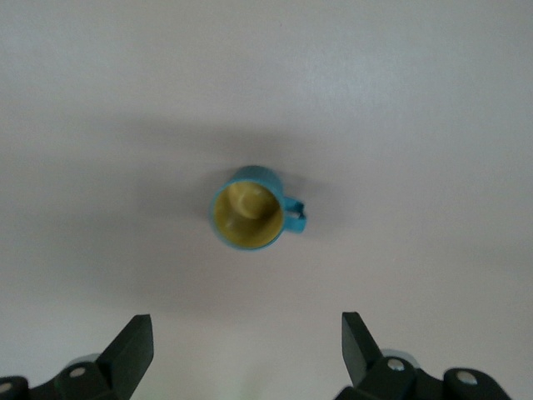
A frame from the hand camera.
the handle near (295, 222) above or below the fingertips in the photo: above
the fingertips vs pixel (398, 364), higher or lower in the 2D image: higher
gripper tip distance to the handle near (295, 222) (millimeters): 223
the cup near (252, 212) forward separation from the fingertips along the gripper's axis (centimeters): 27.3
